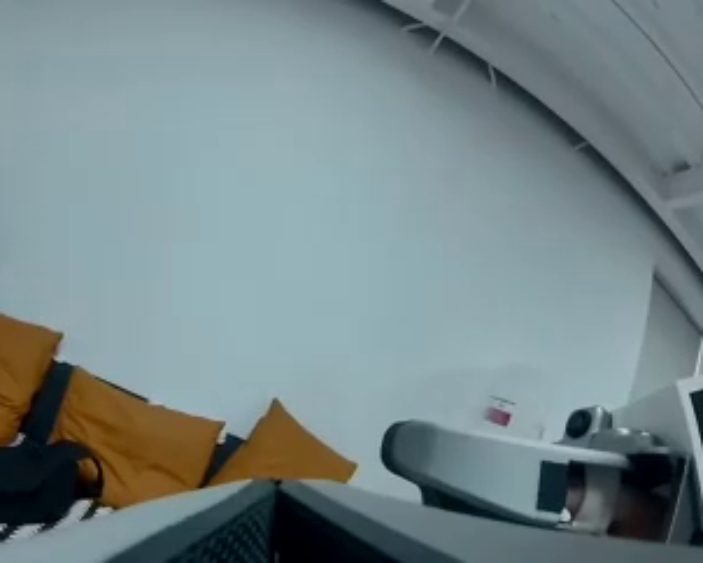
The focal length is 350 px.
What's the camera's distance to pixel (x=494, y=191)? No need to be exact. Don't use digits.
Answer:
one hundred seventy-four centimetres
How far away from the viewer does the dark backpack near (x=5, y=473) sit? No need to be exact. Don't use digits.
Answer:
forty-nine centimetres
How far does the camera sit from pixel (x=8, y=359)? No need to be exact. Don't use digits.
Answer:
seventy-seven centimetres
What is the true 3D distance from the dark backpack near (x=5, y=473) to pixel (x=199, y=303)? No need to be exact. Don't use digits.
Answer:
eighty-two centimetres
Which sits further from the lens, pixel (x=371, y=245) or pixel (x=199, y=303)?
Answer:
pixel (x=371, y=245)
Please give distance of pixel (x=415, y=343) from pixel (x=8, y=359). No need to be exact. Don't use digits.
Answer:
one hundred fifty-one centimetres
